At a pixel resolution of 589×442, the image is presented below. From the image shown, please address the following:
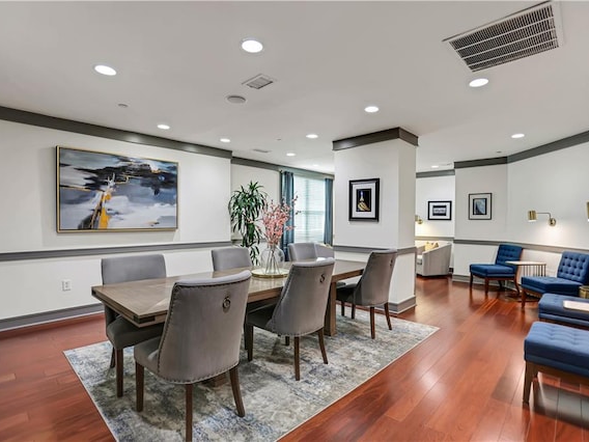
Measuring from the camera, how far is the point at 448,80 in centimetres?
273

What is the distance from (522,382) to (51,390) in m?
3.71

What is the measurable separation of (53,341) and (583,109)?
246 inches

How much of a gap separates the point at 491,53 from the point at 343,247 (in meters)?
3.20

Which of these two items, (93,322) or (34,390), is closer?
(34,390)

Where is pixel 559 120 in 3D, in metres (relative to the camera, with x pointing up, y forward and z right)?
(1.24, 3.83, 3.28)

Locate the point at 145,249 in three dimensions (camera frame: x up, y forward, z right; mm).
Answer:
(-421, 4788, -2183)

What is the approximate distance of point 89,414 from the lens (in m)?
2.21

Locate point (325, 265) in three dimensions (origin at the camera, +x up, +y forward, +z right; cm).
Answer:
(-36, 260, 25)

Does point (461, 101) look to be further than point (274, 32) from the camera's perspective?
Yes

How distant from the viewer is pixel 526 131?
4.29 m

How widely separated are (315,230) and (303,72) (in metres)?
5.86

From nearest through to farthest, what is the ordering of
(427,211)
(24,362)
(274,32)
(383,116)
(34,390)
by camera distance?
(274,32) → (34,390) → (24,362) → (383,116) → (427,211)

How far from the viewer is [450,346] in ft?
10.7

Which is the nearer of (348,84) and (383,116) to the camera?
(348,84)

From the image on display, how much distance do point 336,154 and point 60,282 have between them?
410 cm

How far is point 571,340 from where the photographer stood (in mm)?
2250

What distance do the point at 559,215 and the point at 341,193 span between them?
346 cm

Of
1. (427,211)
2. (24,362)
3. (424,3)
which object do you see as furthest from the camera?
(427,211)

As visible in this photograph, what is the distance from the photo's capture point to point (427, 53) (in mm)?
2289

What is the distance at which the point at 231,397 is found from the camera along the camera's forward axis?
7.74 ft

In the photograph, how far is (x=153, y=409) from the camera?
2.23 metres

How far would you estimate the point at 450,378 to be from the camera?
262 cm
